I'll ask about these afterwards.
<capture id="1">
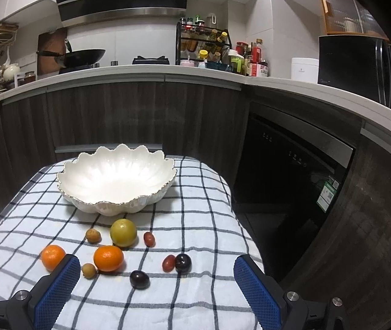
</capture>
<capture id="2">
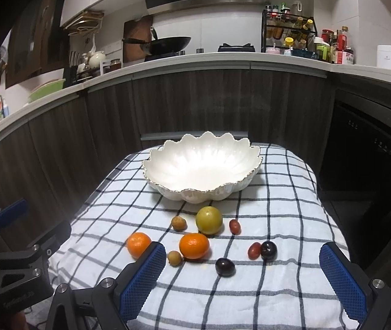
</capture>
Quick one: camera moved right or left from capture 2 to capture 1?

Right

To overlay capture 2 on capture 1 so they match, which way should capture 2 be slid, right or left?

Left

